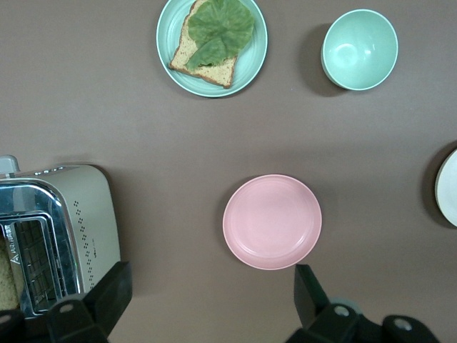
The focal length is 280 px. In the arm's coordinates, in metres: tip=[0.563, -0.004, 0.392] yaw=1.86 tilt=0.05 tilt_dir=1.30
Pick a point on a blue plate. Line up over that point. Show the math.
Blue plate: pixel (251, 58)
Going straight down, the gripper lands at: (216, 183)
Gap right in the picture: about 0.069 m
Gap up in the picture: about 0.233 m
Picture right, in the arm's axes = (cos(yaw), sin(yaw)) = (cos(1.86), sin(1.86)) = (-0.285, 0.958)
Picture up, in the arm's axes = (-sin(yaw), cos(yaw)) = (-0.958, -0.285)
Move = gap right * picture right + gap up * picture up = 0.069 * (-0.285, 0.958) + 0.233 * (-0.958, -0.285) = (-0.243, 0.000) m
New position = tip + move = (0.563, -0.004) + (-0.243, 0.000) = (0.320, -0.004) m
Length of the move = sqrt((-0.243)^2 + 0.000^2) = 0.243 m
Lined up already (within 0.02 m)? 0.243 >= 0.02, so no
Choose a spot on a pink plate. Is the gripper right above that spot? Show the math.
Pink plate: pixel (272, 224)
Going straight down, the gripper lands at: (216, 183)
Gap right in the picture: about 0.112 m
Gap up in the picture: about -0.090 m
Picture right, in the arm's axes = (cos(yaw), sin(yaw)) = (cos(1.86), sin(1.86)) = (-0.285, 0.958)
Picture up, in the arm's axes = (-sin(yaw), cos(yaw)) = (-0.958, -0.285)
Move = gap right * picture right + gap up * picture up = 0.112 * (-0.285, 0.958) + (-0.090) * (-0.958, -0.285) = (0.054, 0.133) m
New position = tip + move = (0.563, -0.004) + (0.054, 0.133) = (0.617, 0.129) m
Length of the move = sqrt(0.054^2 + 0.133^2) = 0.144 m
Lined up (within 0.02 m)? 0.144 >= 0.02, so no
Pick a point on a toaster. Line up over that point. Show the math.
Toaster: pixel (59, 228)
Going straight down, the gripper lands at: (216, 183)
Gap right in the picture: about -0.216 m
Gap up in the picture: about -0.034 m
Picture right, in the arm's axes = (cos(yaw), sin(yaw)) = (cos(1.86), sin(1.86)) = (-0.285, 0.958)
Picture up, in the arm's axes = (-sin(yaw), cos(yaw)) = (-0.958, -0.285)
Move = gap right * picture right + gap up * picture up = -0.216 * (-0.285, 0.958) + (-0.034) * (-0.958, -0.285) = (0.094, -0.197) m
New position = tip + move = (0.563, -0.004) + (0.094, -0.197) = (0.657, -0.201) m
Length of the move = sqrt(0.094^2 + (-0.197)^2) = 0.218 m
Lined up already (within 0.02 m)? 0.218 >= 0.02, so no
